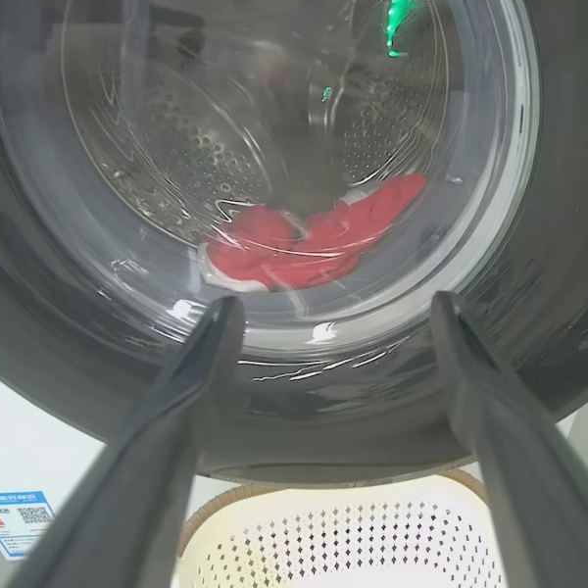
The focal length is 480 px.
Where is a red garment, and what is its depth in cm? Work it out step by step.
Location: (250, 253)
Edge pixels: (211, 261), (390, 224)
Size in the image = sqrt((390 - 211)**2 + (261 - 224)**2) = 183 px
Physical size ~ 15.5 cm
Depth = focal length * physical size / size in the image = 480 * 15.5 / 183 = 40.7 cm
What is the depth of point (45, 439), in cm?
41.1
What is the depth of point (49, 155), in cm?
31.8
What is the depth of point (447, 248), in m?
0.367
